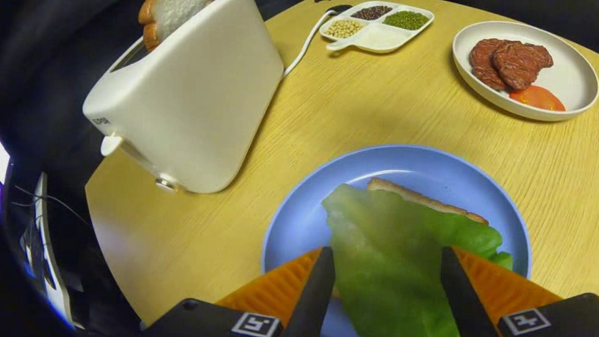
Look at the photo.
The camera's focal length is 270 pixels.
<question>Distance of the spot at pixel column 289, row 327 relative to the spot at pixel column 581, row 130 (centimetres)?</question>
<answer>about 33.5cm</answer>
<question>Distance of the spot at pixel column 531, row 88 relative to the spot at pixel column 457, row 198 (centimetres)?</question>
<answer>about 19.2cm</answer>
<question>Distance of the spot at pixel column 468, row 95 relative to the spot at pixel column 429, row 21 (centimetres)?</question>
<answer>about 18.5cm</answer>
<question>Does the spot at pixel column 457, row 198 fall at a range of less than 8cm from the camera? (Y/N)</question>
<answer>N</answer>
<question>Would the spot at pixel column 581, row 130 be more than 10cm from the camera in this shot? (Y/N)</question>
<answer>Y</answer>
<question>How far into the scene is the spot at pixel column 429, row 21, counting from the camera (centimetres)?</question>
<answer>about 32.7cm</answer>
